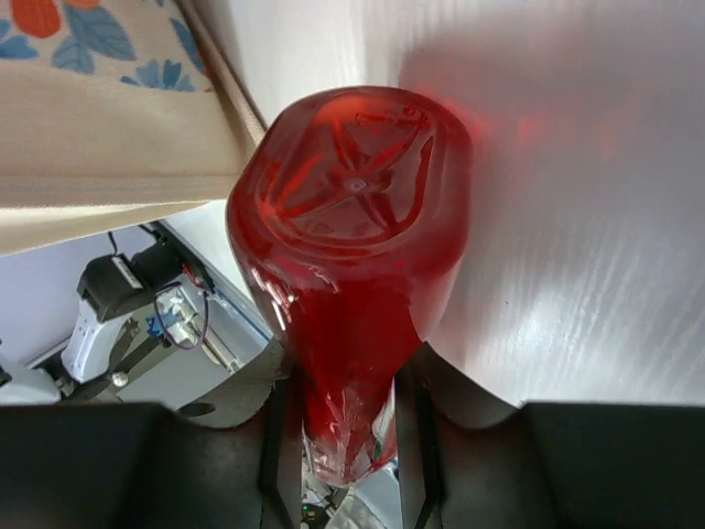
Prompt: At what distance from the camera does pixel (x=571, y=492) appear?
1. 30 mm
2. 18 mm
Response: 1.

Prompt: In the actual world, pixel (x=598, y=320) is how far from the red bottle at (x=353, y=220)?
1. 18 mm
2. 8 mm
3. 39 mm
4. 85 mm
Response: 4.

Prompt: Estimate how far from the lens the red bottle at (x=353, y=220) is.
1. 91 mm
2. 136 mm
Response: 1.

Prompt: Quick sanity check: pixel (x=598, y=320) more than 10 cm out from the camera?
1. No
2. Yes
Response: 2.

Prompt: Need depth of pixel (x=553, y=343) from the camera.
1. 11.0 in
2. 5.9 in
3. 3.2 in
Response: 2.

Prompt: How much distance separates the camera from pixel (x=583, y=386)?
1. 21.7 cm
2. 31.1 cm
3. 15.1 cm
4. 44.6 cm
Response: 3.

